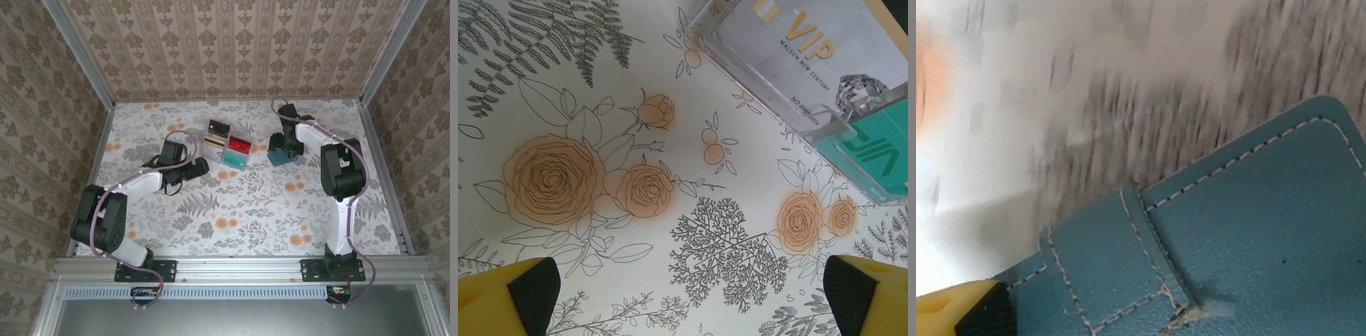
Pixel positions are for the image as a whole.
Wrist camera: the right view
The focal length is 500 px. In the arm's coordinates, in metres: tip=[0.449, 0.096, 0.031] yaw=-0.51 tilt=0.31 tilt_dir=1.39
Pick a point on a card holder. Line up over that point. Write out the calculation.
Card holder: pixel (1276, 239)
Where the gripper would land: (1210, 290)
Error right in the picture ≈ 0.013 m
Error up in the picture ≈ 0.010 m
Picture right, in the arm's axes = (cos(yaw), sin(yaw)) = (cos(-0.51), sin(-0.51)) = (0.873, -0.488)
Picture up, in the arm's axes = (-sin(yaw), cos(yaw)) = (0.488, 0.873)
Move = error right * picture right + error up * picture up = 0.013 * (0.873, -0.488) + 0.010 * (0.488, 0.873) = (0.016, 0.002) m
Target = tip + move = (0.449, 0.096) + (0.016, 0.002) = (0.465, 0.098) m
Length of the move = sqrt(0.016^2 + 0.002^2) = 0.016 m
Lined up before moving (within 0.02 m)? 0.016 < 0.02, so yes
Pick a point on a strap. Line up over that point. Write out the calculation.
Strap: pixel (1123, 277)
Where the gripper would land: (1210, 290)
Error right in the picture ≈ -0.017 m
Error up in the picture ≈ 0.002 m
Picture right, in the arm's axes = (cos(yaw), sin(yaw)) = (cos(-0.51), sin(-0.51)) = (0.873, -0.488)
Picture up, in the arm's axes = (-sin(yaw), cos(yaw)) = (0.488, 0.873)
Move = error right * picture right + error up * picture up = -0.017 * (0.873, -0.488) + 0.002 * (0.488, 0.873) = (-0.014, 0.010) m
Target = tip + move = (0.449, 0.096) + (-0.014, 0.010) = (0.435, 0.106) m
Length of the move = sqrt((-0.014)^2 + 0.010^2) = 0.017 m
Lined up before moving (within 0.02 m)? 0.017 < 0.02, so yes
